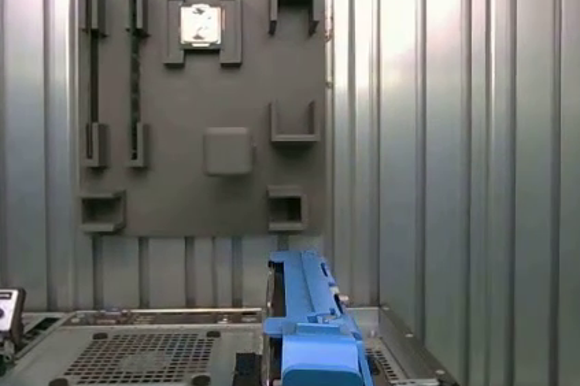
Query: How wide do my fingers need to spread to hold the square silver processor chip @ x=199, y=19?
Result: 3.3 centimeters
